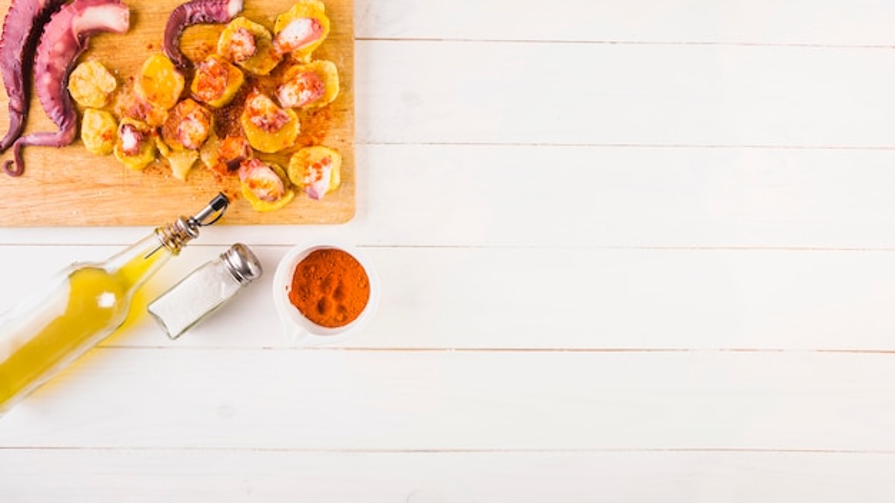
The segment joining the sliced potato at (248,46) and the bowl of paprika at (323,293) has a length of 197 millimetres.
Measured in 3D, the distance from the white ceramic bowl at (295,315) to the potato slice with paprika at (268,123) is 148 millimetres.
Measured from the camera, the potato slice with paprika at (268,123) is 827 millimetres away.
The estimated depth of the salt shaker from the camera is 842 millimetres.
